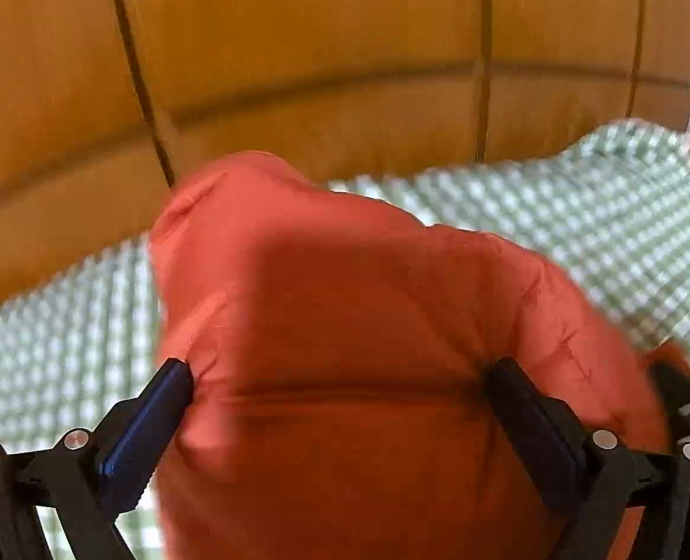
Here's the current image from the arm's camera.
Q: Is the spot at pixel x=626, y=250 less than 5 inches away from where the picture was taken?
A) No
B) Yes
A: A
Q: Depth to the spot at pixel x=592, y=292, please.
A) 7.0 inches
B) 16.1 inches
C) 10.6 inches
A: C
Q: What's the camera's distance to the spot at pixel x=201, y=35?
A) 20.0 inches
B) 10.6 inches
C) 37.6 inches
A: B
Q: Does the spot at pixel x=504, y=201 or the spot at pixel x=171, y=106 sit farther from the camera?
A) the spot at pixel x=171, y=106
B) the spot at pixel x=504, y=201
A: B
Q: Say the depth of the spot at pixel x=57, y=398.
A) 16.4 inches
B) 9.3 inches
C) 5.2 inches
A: B
